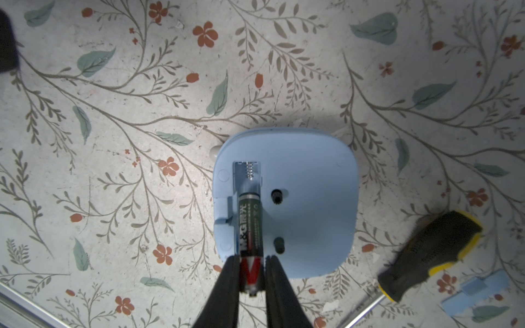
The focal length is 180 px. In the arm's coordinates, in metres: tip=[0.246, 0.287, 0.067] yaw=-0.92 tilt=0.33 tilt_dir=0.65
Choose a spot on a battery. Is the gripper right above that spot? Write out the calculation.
Battery: pixel (249, 227)
Where the gripper would land: (255, 265)
Offset right in the image ≈ -0.003 m
Offset up in the image ≈ 0.015 m
Image right, in the arm's axes = (cos(yaw), sin(yaw)) = (cos(-0.92), sin(-0.92)) = (0.606, -0.796)
Image up, in the arm's axes = (-sin(yaw), cos(yaw)) = (0.796, 0.606)
Move = offset right * image right + offset up * image up = -0.003 * (0.606, -0.796) + 0.015 * (0.796, 0.606) = (0.010, 0.011) m
Goal = tip + move = (0.246, 0.287) + (0.010, 0.011) = (0.256, 0.298) m
Length of the move = sqrt(0.010^2 + 0.011^2) = 0.015 m
Lined up (within 0.02 m)? 0.015 < 0.02, so yes
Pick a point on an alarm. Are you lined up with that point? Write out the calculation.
Alarm: pixel (312, 198)
Where the gripper would land: (255, 265)
Offset right in the image ≈ 0.034 m
Offset up in the image ≈ 0.027 m
Image right, in the arm's axes = (cos(yaw), sin(yaw)) = (cos(-0.92), sin(-0.92)) = (0.606, -0.796)
Image up, in the arm's axes = (-sin(yaw), cos(yaw)) = (0.796, 0.606)
Move = offset right * image right + offset up * image up = 0.034 * (0.606, -0.796) + 0.027 * (0.796, 0.606) = (0.042, -0.011) m
Goal = tip + move = (0.246, 0.287) + (0.042, -0.011) = (0.288, 0.276) m
Length of the move = sqrt(0.042^2 + (-0.011)^2) = 0.043 m
Lined up (within 0.02 m)? 0.043 >= 0.02, so no
